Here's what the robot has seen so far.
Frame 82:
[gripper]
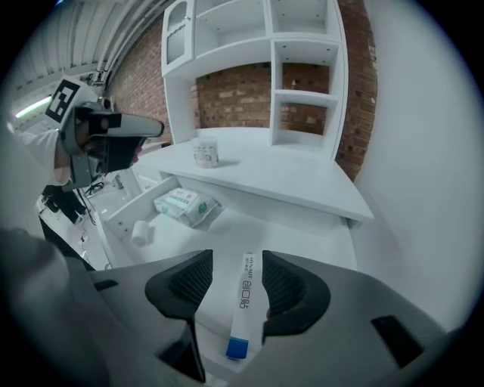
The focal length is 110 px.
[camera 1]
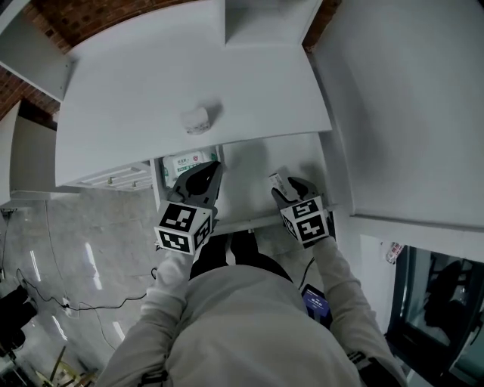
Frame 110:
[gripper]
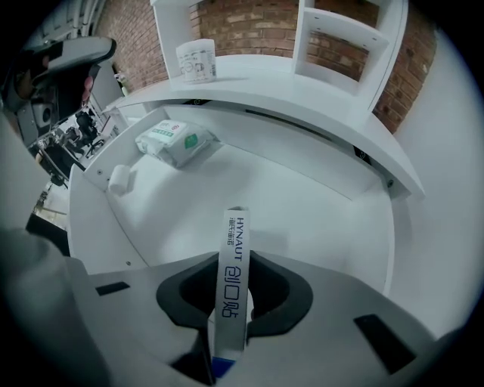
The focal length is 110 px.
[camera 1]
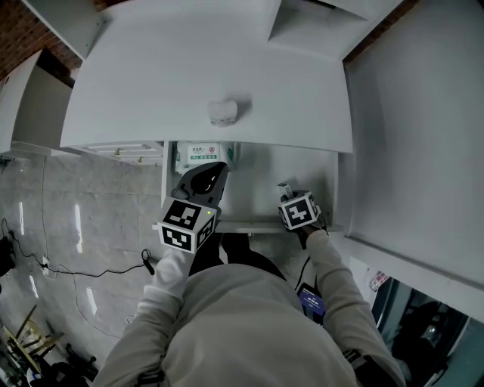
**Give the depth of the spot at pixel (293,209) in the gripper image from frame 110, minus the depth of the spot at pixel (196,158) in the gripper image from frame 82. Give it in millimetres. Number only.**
-121

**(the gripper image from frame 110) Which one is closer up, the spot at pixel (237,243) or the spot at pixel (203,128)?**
spot at pixel (237,243)

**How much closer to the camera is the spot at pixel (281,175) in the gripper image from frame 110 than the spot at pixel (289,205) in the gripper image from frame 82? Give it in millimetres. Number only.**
50

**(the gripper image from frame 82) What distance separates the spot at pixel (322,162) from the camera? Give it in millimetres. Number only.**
359

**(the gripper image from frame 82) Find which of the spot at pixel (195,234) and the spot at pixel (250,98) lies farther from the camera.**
spot at pixel (250,98)

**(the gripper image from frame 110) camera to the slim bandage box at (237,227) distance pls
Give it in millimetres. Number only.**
96

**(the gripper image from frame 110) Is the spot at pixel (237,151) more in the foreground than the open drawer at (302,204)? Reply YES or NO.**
NO.

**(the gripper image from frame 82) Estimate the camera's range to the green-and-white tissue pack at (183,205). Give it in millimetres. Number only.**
305

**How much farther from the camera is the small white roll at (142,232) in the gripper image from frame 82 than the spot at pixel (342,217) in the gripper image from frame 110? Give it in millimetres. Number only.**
84

